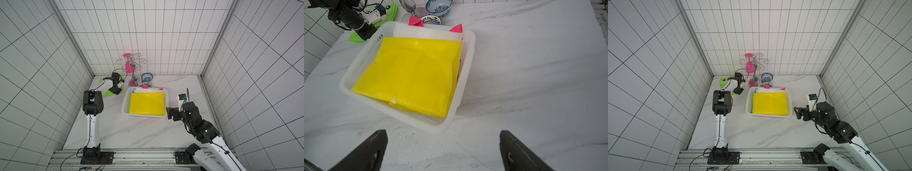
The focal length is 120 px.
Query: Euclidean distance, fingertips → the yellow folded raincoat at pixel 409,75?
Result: Around 0.234 m to the yellow folded raincoat at pixel 409,75.
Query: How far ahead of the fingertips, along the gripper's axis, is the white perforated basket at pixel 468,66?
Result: About 0.200 m along the axis.
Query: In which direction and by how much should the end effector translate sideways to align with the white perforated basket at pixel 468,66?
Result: Should be 0.059 m right.
